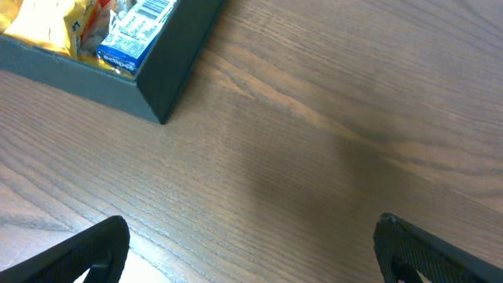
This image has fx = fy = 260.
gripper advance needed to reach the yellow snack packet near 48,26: 128 mm
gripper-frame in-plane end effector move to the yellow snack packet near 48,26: 147 mm to the left; 70 mm up
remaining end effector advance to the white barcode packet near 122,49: 128 mm
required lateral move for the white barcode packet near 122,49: left
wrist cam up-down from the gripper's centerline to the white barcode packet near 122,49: 54 mm up
